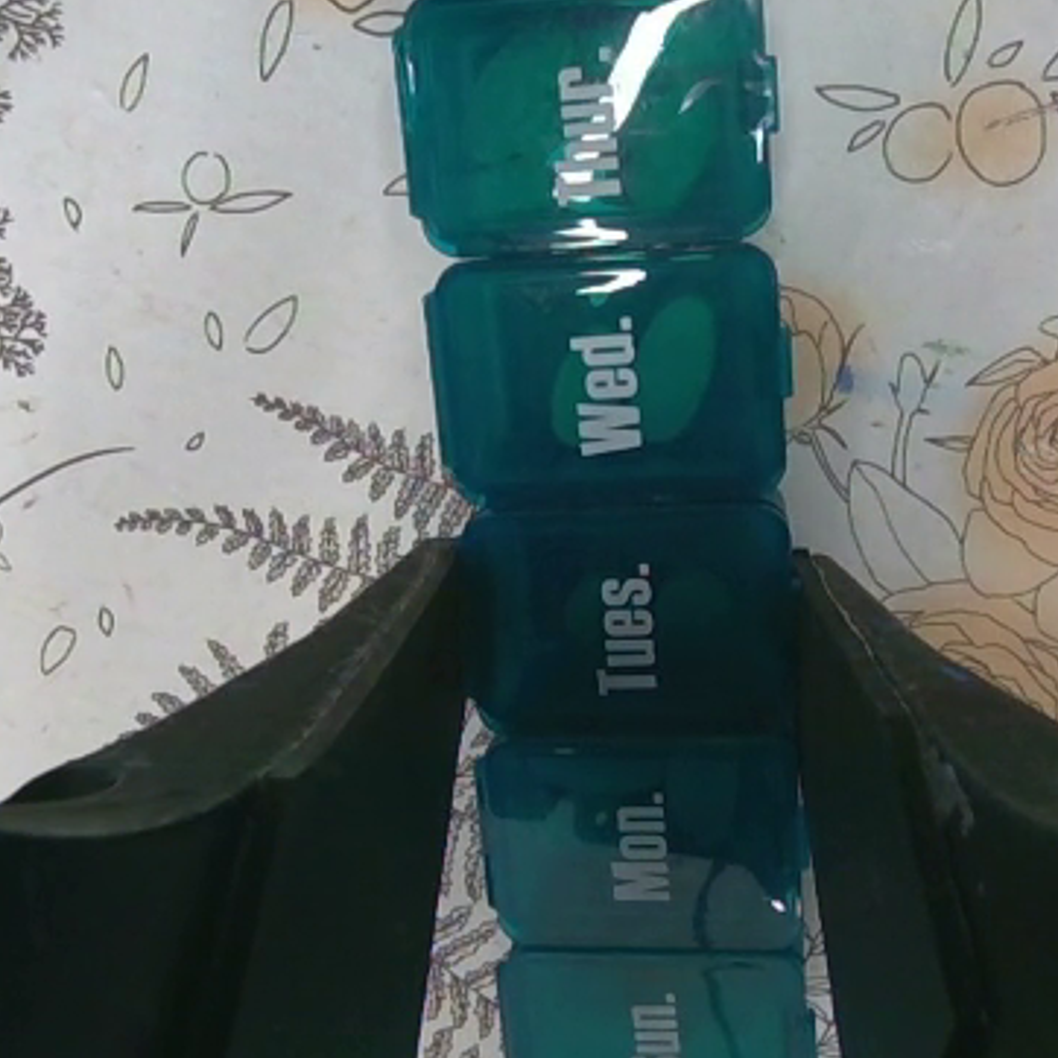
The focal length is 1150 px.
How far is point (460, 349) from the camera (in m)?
0.129
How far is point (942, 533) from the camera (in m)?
0.153
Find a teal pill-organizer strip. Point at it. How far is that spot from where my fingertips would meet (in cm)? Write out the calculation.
Where the fingertips would meet: pixel (629, 576), depth ≈ 14.9 cm
Teal pill-organizer strip: pixel (583, 118), depth ≈ 12.1 cm
Forward = object depth − fingertip depth = 12.1 − 14.9 = -2.8 cm
Right of the fingertips ≈ -0.5 cm
Down from the fingertips ≈ -5.2 cm
Distance = √(forward² + right² + down²) = √((-2.8)² + (-0.5)² + (-5.2)²) = 5.9 cm
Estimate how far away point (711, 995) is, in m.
0.143
